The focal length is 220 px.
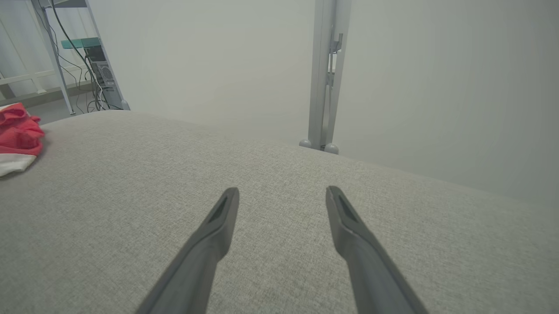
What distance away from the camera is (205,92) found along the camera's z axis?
0.696 m

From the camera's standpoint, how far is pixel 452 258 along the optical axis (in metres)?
0.147

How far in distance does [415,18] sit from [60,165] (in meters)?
0.589

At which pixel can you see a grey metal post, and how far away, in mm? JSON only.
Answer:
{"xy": [323, 74], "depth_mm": 499}

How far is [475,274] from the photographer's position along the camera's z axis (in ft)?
0.449

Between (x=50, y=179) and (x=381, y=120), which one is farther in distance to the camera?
(x=381, y=120)

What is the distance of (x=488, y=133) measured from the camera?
391 millimetres

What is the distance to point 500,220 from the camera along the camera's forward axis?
0.185 meters

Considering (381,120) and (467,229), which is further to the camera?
(381,120)

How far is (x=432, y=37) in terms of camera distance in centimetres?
37.0

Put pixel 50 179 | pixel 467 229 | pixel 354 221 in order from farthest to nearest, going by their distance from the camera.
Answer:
pixel 50 179 > pixel 467 229 > pixel 354 221

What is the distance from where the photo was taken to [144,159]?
26.6 centimetres

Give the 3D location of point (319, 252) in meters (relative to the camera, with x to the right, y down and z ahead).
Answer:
(0.028, 0.054, 0.148)

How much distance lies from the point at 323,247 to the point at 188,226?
0.106 metres

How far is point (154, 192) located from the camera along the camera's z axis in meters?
0.207

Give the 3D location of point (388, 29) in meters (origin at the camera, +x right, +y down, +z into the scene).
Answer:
(0.205, -0.275, 0.397)

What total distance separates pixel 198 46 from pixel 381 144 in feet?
1.890

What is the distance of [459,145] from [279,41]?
1.484 ft

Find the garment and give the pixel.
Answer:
(19, 131)
